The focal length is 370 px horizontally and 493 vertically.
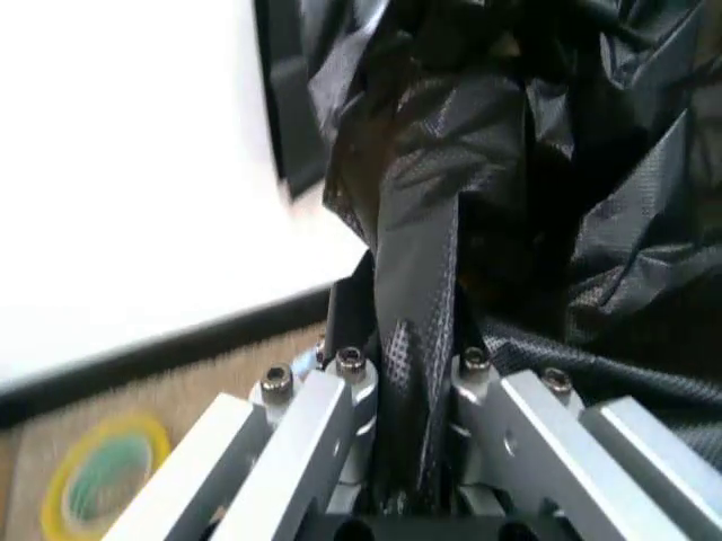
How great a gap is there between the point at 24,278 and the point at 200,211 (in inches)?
7.65

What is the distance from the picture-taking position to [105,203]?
0.402 m

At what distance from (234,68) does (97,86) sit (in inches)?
5.13

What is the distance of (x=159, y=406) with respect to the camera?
1.627ft

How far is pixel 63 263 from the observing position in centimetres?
41.2

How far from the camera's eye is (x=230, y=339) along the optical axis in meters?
0.542

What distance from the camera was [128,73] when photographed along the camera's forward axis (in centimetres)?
35.9

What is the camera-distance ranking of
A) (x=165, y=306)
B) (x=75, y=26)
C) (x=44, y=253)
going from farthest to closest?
(x=165, y=306) > (x=44, y=253) > (x=75, y=26)

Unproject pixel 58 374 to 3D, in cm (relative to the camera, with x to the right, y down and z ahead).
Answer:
(-39.0, 9.9, 46.8)

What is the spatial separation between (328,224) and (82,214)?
0.951ft

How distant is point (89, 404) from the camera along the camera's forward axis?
493 millimetres

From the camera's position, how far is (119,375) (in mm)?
497

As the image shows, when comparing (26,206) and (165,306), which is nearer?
(26,206)

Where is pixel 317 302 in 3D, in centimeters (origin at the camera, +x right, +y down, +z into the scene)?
(-6.5, 3.5, 57.6)

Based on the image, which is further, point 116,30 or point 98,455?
point 98,455

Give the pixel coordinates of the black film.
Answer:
(420, 338)

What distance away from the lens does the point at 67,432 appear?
46.9 centimetres

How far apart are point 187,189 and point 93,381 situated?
247mm
